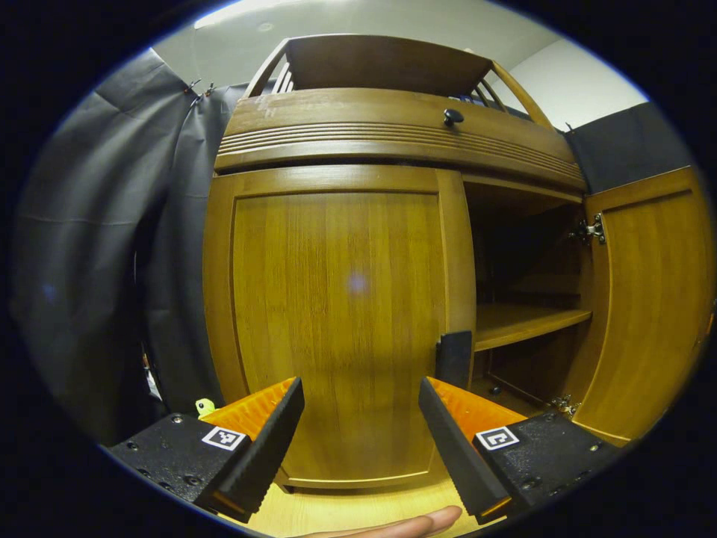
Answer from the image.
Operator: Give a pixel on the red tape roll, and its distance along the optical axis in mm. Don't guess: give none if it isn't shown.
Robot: none
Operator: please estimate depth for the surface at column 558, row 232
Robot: 326 millimetres.
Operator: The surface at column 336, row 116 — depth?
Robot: 218 millimetres.
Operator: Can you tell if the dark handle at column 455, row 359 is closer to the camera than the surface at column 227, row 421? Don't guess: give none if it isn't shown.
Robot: Nope.
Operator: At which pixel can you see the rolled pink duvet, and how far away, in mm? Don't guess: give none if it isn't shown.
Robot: none
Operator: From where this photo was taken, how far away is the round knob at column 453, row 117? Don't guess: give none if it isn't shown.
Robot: 211 millimetres.
